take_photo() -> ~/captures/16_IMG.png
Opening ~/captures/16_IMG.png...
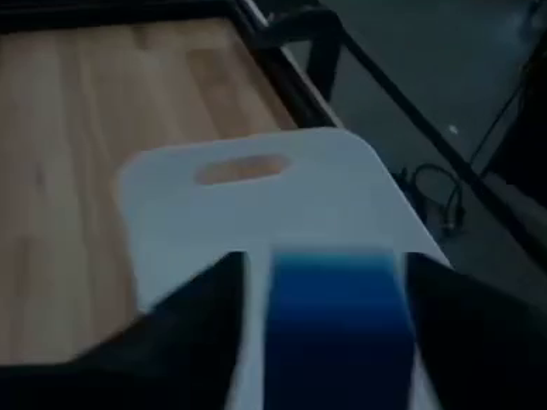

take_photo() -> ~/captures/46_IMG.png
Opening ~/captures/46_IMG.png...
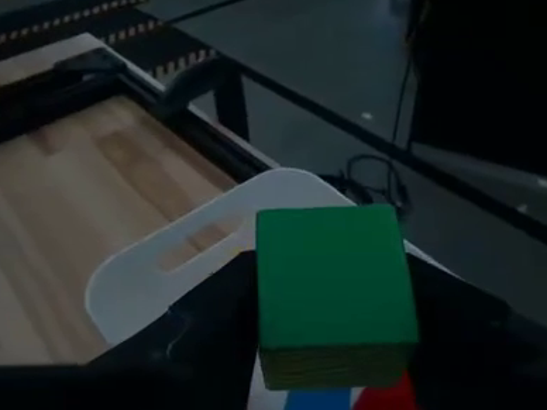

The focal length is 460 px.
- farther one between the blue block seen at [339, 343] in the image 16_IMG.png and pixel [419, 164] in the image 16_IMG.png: pixel [419, 164] in the image 16_IMG.png
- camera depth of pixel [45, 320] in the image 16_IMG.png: 0.253 m
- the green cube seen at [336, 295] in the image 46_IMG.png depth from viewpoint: 0.084 m
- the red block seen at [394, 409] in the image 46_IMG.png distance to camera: 0.219 m
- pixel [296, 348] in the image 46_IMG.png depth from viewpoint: 0.081 m
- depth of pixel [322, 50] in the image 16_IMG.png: 0.455 m
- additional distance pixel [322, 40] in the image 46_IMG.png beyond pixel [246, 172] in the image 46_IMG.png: 2.058 m
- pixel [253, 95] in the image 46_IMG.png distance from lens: 2.098 m
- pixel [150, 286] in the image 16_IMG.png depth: 0.209 m
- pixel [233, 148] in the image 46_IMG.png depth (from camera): 0.395 m
